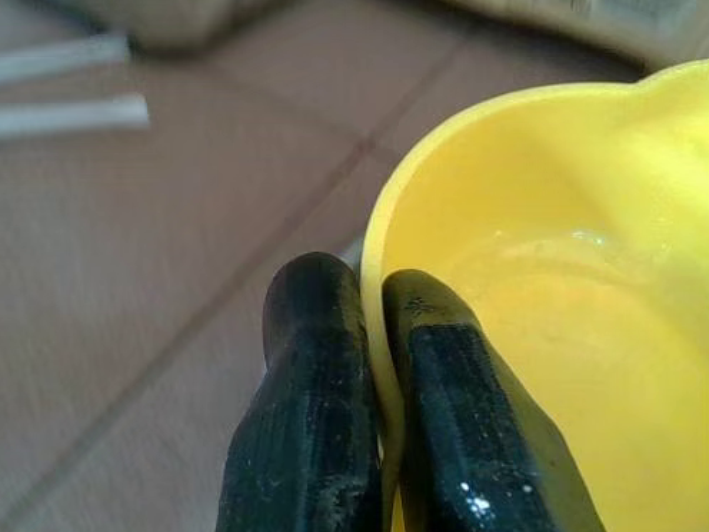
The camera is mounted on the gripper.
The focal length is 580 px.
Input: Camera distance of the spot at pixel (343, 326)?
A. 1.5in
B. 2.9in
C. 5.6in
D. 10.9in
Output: B. 2.9in
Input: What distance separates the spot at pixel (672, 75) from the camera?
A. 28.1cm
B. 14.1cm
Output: B. 14.1cm
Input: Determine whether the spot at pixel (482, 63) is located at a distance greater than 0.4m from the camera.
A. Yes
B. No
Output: B. No
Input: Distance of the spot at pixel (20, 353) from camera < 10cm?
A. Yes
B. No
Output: B. No
